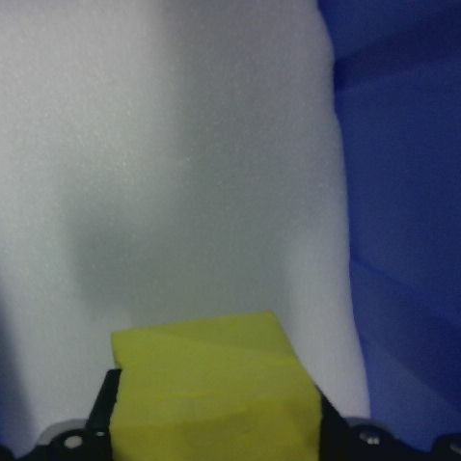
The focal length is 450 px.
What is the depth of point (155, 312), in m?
0.207
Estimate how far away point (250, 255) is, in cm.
20.3
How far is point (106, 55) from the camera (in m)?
0.181
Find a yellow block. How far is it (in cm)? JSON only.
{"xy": [216, 390], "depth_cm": 13.3}
